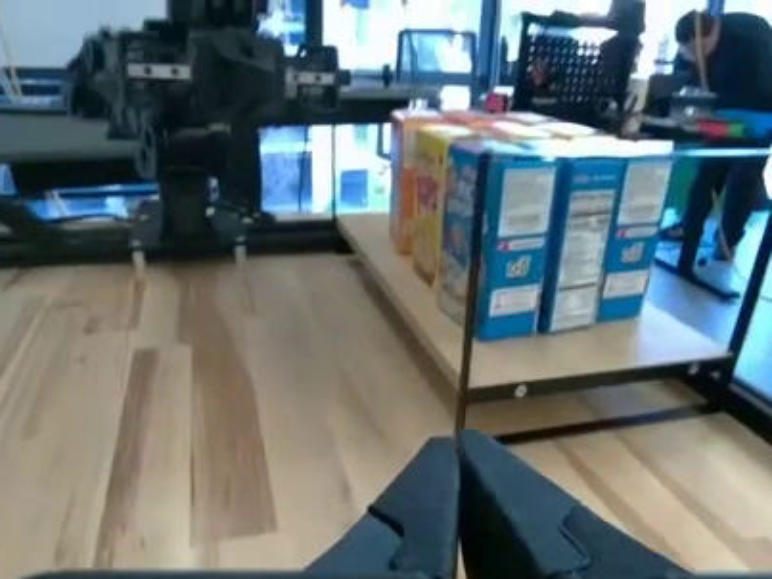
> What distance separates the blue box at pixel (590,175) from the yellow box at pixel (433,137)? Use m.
0.130 metres
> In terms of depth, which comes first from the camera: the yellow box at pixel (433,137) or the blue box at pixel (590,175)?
the blue box
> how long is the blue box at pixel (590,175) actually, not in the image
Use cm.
11.8 centimetres
